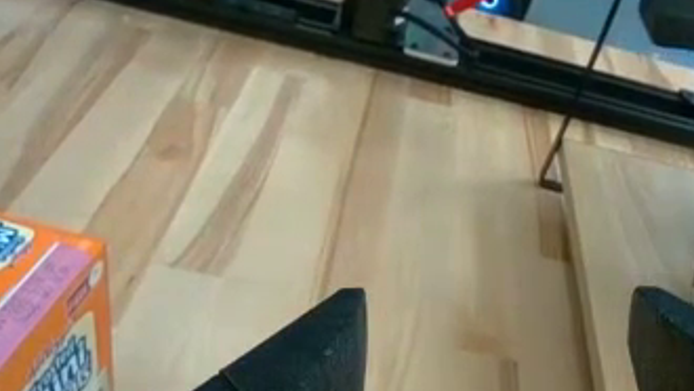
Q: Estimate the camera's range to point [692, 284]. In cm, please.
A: 40 cm or so.
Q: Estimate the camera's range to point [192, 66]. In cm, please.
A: 57 cm or so.
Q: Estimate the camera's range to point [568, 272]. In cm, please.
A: 46 cm or so.
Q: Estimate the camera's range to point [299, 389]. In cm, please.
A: 7 cm or so.
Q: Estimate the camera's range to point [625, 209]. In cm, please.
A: 45 cm or so.
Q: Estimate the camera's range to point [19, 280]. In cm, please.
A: 23 cm or so.
